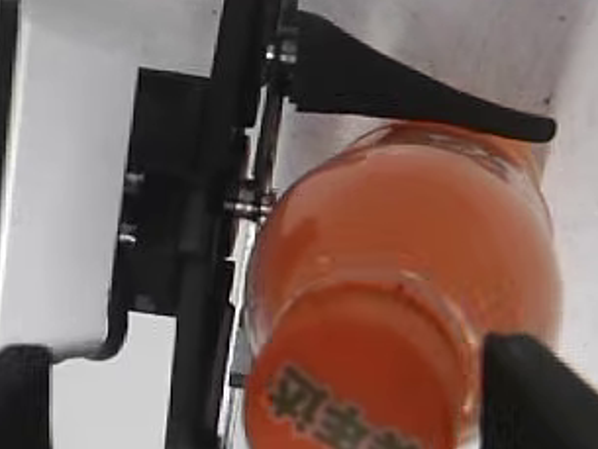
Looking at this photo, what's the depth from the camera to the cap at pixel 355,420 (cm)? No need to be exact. The camera is 12cm from the cap at pixel 355,420.
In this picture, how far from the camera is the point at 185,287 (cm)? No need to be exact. The point at 185,287 sits about 24cm away.
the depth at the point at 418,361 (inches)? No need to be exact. I'd say 5in.
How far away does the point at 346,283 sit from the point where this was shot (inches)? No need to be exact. It's 5in away.
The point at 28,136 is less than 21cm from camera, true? yep
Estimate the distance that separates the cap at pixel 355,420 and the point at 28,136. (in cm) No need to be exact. Just about 8cm.
